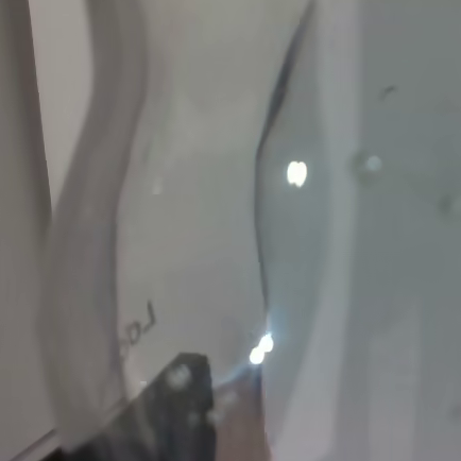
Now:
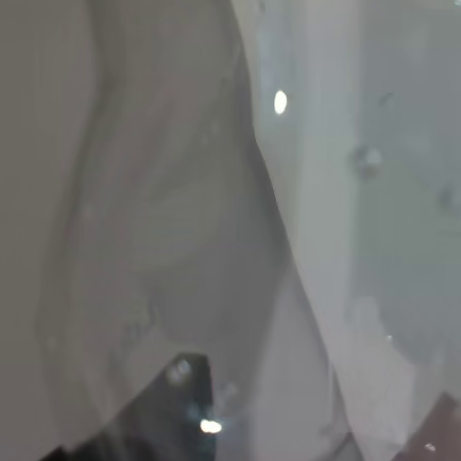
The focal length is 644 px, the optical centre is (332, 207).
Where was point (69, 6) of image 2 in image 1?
out of view
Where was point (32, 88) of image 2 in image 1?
out of view
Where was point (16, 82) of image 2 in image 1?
out of view
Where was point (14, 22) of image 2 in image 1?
out of view
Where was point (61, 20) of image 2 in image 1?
out of view
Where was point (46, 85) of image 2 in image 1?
out of view
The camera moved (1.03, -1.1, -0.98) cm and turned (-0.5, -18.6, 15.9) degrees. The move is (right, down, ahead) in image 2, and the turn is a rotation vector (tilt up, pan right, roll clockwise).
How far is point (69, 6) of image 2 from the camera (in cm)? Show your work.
Match in image 1: out of view, so can't triangulate
Estimated depth ≈ 33.7 cm
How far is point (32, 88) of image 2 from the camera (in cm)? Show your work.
Match in image 1: out of view, so can't triangulate
Estimated depth ≈ 36.2 cm
